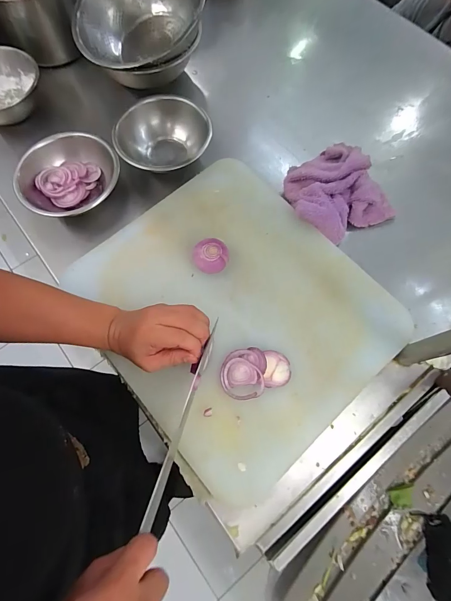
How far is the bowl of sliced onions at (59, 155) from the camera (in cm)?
49.3
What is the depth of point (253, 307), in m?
0.414
